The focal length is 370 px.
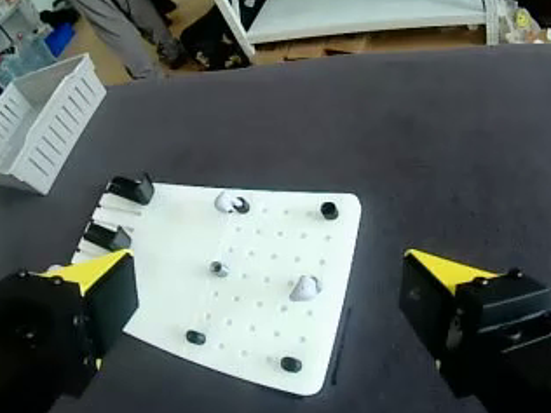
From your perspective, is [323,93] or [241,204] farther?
[323,93]

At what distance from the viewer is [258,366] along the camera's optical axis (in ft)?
0.829

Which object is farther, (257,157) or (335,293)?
(257,157)

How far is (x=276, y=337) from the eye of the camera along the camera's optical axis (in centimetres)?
26.0

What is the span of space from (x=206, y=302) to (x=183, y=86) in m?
0.315

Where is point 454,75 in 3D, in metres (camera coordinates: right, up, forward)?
(0.178, 0.122, 0.317)

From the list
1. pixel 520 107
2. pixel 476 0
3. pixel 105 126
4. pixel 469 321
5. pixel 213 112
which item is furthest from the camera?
pixel 476 0

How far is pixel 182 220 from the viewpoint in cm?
35.0

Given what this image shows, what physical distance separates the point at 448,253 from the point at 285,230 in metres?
0.130

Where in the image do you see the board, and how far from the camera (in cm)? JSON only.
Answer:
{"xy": [267, 246], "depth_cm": 30.2}

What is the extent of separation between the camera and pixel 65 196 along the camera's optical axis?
1.511 ft

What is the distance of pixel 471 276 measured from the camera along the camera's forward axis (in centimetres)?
8.5

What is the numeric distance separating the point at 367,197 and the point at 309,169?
0.063 m

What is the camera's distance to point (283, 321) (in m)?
0.265

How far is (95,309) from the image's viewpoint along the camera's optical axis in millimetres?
83

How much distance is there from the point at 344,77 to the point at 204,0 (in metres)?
2.505

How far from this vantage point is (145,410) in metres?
0.267

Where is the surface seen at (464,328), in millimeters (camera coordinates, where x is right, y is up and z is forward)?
(42, -30, 74)
